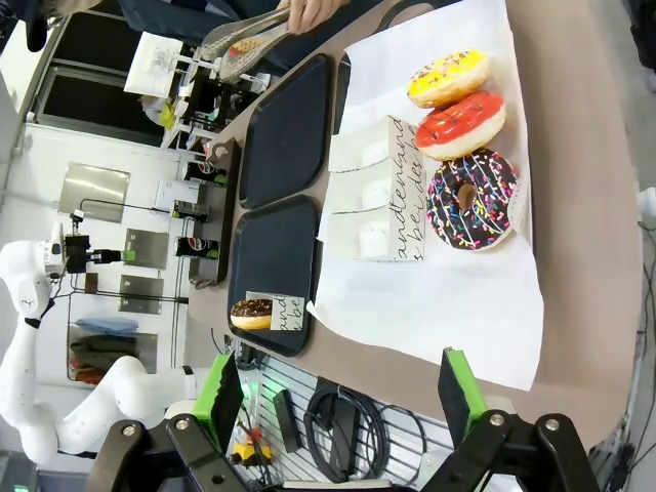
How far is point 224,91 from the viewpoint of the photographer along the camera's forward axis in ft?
7.499

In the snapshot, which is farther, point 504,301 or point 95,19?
point 95,19

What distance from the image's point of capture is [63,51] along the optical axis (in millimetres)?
2696

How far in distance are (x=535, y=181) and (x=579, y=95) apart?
92 millimetres

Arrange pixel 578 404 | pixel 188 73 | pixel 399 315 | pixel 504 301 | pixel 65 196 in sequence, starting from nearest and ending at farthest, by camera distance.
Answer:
pixel 578 404 → pixel 504 301 → pixel 399 315 → pixel 188 73 → pixel 65 196

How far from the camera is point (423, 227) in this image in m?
0.381

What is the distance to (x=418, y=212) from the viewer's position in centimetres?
38.6

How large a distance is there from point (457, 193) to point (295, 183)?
13.82 inches

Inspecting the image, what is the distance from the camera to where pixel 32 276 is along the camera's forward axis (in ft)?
2.173

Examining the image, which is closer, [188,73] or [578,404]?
[578,404]

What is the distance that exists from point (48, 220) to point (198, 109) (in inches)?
72.20

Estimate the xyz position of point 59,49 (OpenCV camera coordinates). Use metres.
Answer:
(-2.656, -2.104, 2.673)

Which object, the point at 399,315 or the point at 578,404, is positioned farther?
the point at 399,315

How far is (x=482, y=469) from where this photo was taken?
0.069m

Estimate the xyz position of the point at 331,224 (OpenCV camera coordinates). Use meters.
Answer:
(0.012, -0.042, 0.479)

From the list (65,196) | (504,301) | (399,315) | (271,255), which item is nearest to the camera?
(504,301)

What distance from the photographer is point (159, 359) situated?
3.106 metres

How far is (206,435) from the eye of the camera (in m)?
0.085

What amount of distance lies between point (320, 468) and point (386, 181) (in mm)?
612

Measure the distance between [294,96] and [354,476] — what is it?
28.83 inches

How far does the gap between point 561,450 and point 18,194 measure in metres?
3.816

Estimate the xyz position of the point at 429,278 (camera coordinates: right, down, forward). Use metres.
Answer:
(0.109, 0.021, 0.368)

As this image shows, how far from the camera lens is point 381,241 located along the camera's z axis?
405mm
